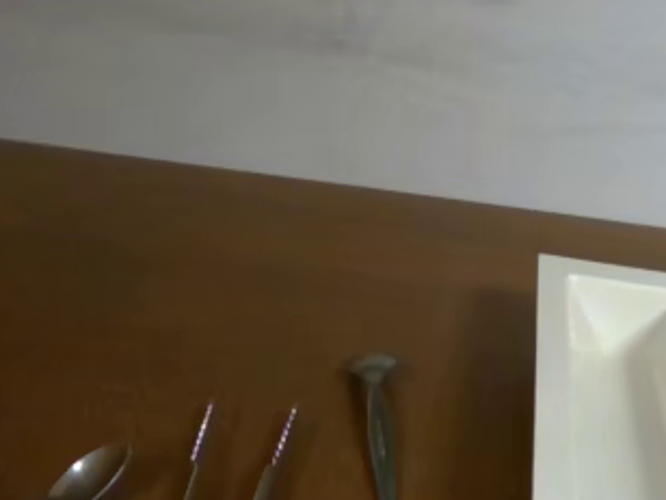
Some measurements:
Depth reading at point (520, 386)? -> Estimated at 38.1 cm.
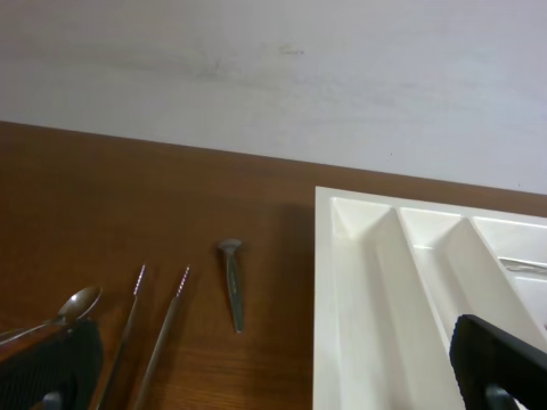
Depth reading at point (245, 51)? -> Estimated at 54.7 cm.
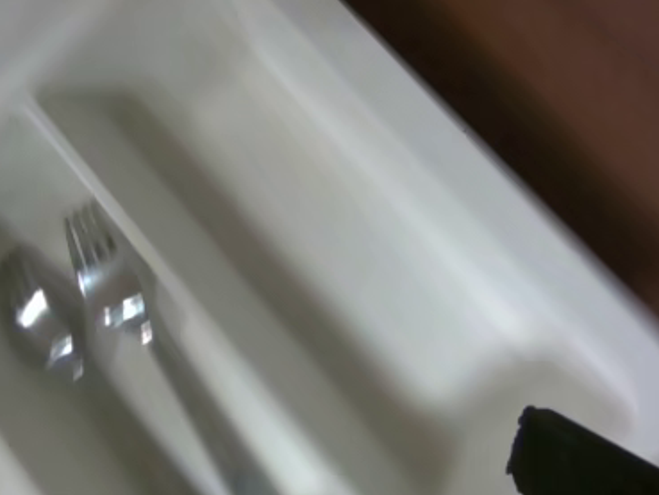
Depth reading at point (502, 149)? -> Estimated at 26.5 cm.
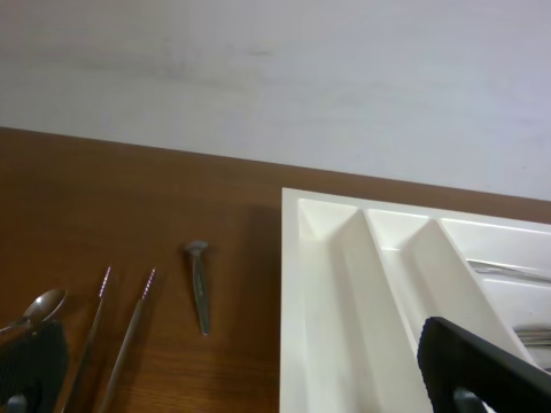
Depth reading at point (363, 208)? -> Estimated at 42.7 cm.
